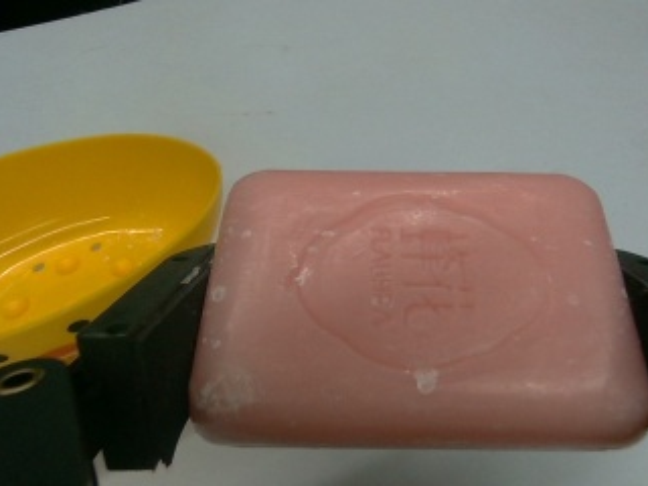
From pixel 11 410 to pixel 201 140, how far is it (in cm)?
20.7

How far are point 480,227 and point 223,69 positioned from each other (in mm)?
259

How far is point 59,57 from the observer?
307mm

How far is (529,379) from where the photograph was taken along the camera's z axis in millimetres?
60

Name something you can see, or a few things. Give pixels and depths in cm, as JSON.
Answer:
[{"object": "yellow soap dish", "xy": [53, 237], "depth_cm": 17.4}, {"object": "pink soap bar", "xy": [422, 308], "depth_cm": 6.5}]

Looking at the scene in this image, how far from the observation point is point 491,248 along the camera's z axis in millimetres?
70

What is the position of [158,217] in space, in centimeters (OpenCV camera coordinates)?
(-6.3, -1.0, 17.5)

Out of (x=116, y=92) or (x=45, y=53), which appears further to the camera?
(x=45, y=53)

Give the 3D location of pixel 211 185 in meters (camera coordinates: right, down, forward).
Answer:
(-0.038, -0.020, 0.155)

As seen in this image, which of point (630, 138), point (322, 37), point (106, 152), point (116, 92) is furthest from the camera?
point (322, 37)

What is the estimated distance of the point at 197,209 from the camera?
0.17 meters

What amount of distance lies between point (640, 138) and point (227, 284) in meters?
0.26

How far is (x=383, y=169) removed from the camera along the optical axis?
22.5 cm

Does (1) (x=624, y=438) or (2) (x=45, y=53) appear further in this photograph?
(2) (x=45, y=53)

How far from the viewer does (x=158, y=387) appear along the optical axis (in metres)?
0.07

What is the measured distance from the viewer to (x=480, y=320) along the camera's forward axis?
6.4cm

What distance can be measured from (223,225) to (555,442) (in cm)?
6.2

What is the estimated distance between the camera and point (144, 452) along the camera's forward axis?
65mm
